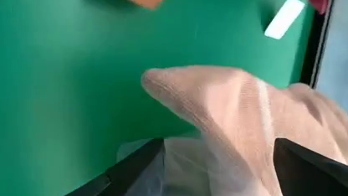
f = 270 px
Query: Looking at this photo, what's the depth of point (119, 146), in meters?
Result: 0.222
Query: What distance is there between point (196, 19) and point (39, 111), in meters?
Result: 0.142
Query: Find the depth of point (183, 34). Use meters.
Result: 0.231
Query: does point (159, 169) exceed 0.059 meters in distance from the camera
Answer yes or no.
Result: Yes
